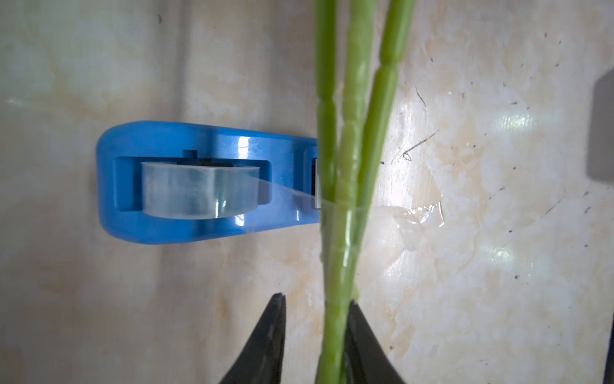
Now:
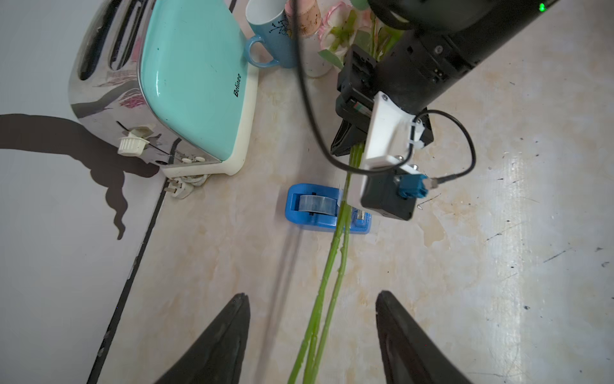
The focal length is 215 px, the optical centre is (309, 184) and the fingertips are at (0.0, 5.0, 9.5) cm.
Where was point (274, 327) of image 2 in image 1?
out of view
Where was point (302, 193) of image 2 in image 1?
[151, 154]
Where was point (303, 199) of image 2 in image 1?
[154, 179]
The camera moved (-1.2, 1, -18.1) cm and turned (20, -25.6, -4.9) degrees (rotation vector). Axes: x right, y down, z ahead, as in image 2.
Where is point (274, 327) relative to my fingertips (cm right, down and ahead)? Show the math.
In image 1: out of view, so can't triangulate
Depth by eye ≈ 30.5 cm
Right of the camera ≈ -5.0 cm
Down from the camera ≈ 19.1 cm
From the fingertips = (right, down, depth) − fingertips = (-5.0, 19.1, 30.5) − (0.0, 5.0, 9.5) = (-5.0, 14.1, 21.0) cm
Between the fingers? no
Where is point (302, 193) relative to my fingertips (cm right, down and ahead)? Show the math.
In image 1: (151, 154)
Lens distortion: small
With the camera's turn undone = (151, 154) rotated by (-20, 25.6, 4.9) degrees = (268, 222)
Shift in x = 268 − 302 = -34 px
Pixels from centre = 268 − 309 = -41 px
Depth = (focal length × move right − pixels from centre × move ahead) / shift = (215 × (-1.2) − (-41) × (-18.1)) / (-34) = (-258 − 742.1) / (-34) = -1000.1 / (-34) = 29.4 cm
Right of the camera = (x − centre x) × depth / focal length = (302 − 309) × 29.4 / 215 = -1.0 cm
Down from the camera = (y − centre y) × depth / focal length = (193 − 184) × 29.4 / 215 = 1.2 cm
From the fingertips = (right, down, depth) − fingertips = (-1.0, 1.2, 29.4) − (0.0, 5.0, 9.5) = (-1.0, -3.8, 19.9) cm
Between the fingers? no
